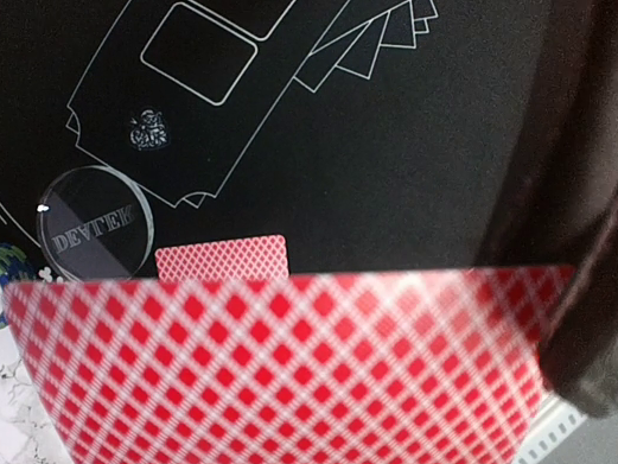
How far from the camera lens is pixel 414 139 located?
0.603 ft

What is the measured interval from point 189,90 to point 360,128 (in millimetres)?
80

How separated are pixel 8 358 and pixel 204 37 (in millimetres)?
215

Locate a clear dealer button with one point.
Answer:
[91, 226]

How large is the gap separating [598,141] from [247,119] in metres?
0.159

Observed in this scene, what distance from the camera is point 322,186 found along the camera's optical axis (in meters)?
0.185

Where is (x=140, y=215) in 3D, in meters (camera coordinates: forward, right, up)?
(0.171, -0.076, 0.008)

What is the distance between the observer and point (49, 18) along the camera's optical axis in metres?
0.148

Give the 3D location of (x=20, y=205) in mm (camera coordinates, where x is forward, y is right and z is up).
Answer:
(168, -147, 15)

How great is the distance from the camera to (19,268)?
0.165 m

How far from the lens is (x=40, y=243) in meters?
0.167

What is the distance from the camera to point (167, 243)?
183 millimetres

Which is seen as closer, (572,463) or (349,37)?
(349,37)

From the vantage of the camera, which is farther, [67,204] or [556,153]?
[67,204]

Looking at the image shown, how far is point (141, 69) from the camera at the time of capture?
162 mm

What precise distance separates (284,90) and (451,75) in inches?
3.22

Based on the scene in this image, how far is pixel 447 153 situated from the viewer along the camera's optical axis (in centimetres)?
18.7

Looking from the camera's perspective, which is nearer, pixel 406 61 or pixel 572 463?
pixel 406 61
